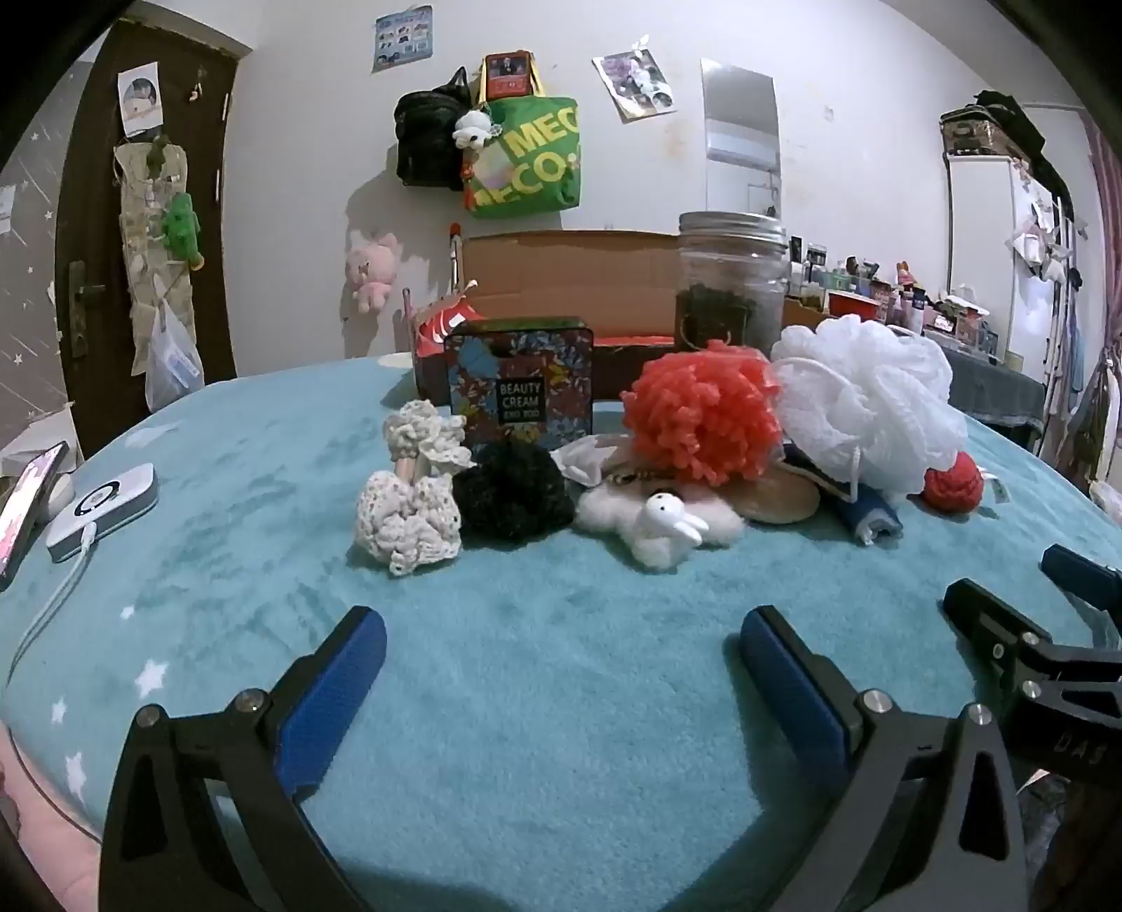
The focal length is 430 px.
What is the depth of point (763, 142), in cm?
100.0
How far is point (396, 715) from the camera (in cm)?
8.7
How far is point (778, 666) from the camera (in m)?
0.083
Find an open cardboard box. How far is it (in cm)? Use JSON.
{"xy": [562, 281], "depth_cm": 47.9}
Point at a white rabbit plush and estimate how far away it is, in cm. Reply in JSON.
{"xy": [663, 527], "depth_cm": 13.2}
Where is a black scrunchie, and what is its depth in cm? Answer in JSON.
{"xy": [512, 502], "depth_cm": 14.1}
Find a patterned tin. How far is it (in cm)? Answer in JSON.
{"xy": [519, 383], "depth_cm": 19.1}
